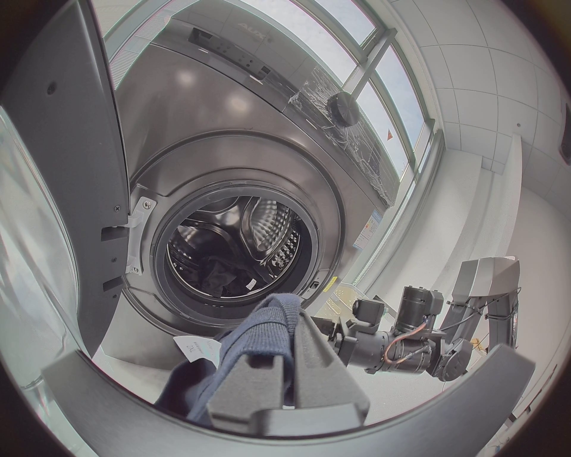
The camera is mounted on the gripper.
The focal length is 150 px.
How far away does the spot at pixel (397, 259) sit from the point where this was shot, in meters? approx. 1.884 m
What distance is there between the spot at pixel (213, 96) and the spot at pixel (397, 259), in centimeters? approx. 249.3 cm
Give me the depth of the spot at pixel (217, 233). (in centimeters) approx. 50.4 cm
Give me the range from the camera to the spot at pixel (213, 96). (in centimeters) approx. 14.1 cm
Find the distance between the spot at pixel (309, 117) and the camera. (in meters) approx. 0.195 m
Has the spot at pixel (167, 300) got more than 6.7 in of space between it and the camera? yes
